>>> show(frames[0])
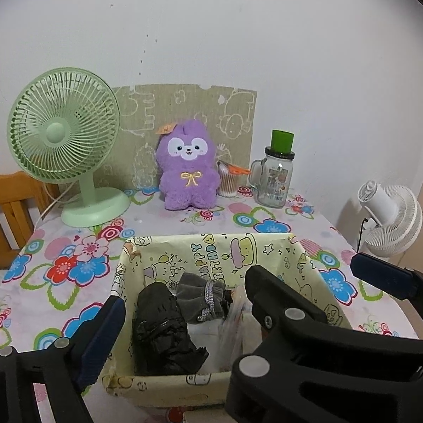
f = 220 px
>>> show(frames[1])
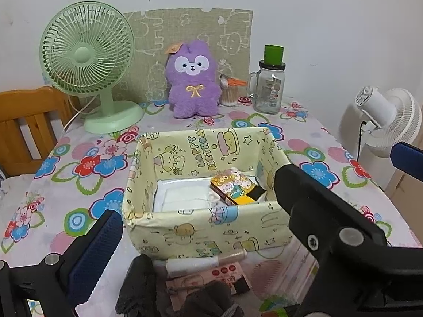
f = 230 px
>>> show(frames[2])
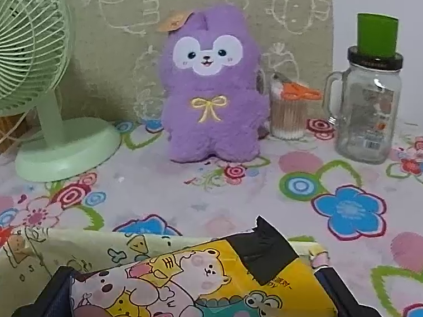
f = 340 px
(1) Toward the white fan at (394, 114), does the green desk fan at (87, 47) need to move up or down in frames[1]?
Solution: Down
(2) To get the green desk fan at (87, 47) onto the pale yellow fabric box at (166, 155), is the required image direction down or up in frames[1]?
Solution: Down
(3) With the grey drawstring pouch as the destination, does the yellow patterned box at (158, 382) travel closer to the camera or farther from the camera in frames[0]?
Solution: Farther
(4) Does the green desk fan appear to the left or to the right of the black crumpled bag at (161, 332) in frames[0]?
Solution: Left
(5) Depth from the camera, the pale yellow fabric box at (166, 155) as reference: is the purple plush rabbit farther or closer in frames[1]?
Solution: Farther
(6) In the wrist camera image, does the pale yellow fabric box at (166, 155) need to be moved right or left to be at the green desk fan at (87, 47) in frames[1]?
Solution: Left
